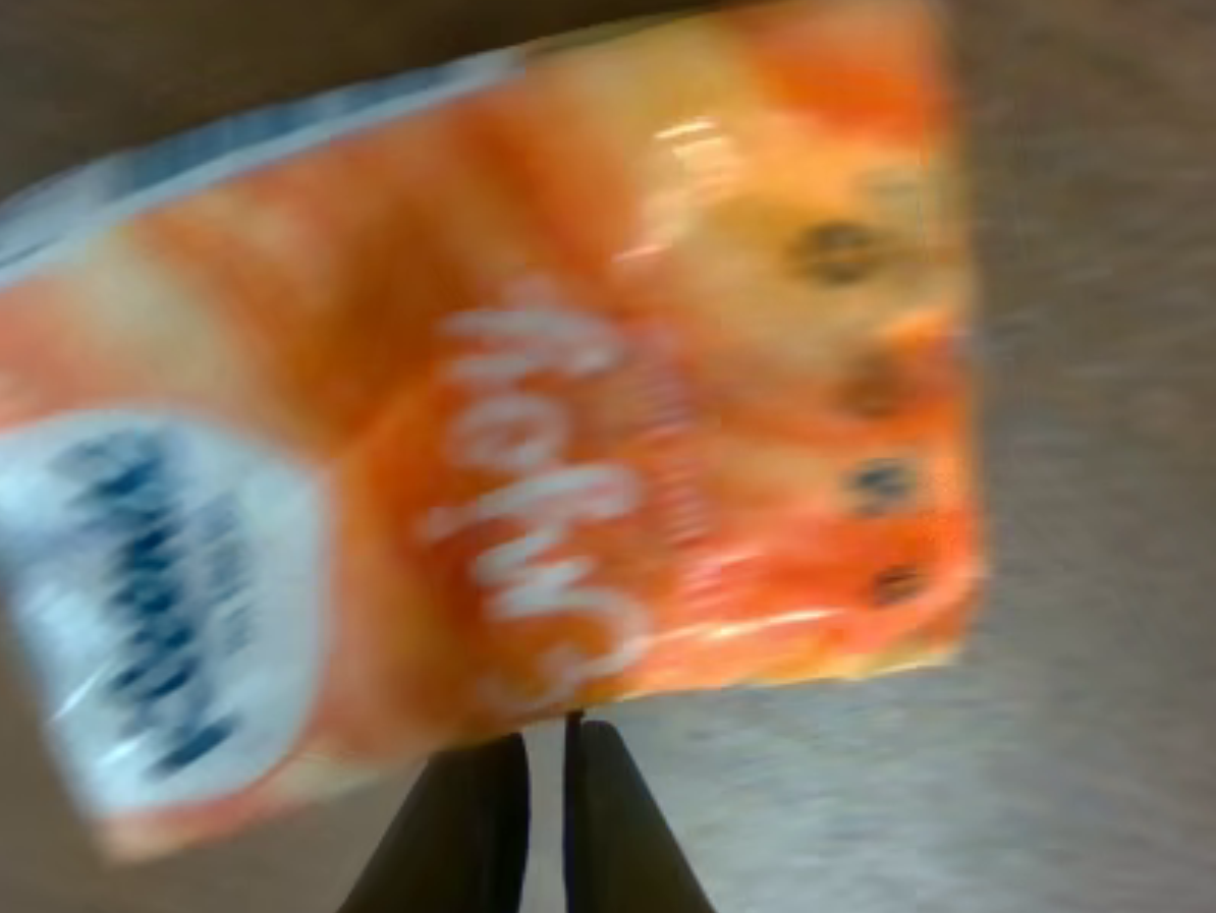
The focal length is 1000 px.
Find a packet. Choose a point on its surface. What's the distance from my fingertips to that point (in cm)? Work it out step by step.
Where the fingertips would meet: at (514, 781), depth ≈ 9.5 cm
Packet: at (435, 392), depth ≈ 6.8 cm
Forward = object depth - fingertip depth = 6.8 - 9.5 = -2.7 cm
Right of the fingertips ≈ -0.5 cm
Down from the fingertips ≈ -3.7 cm
Distance = sqrt(forward^2 + right^2 + down^2) = sqrt((-2.7)^2 + (-0.5)^2 + (-3.7)^2) = 4.6 cm
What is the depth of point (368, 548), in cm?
7.0
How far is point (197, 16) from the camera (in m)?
0.08
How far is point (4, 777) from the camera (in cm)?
10.7
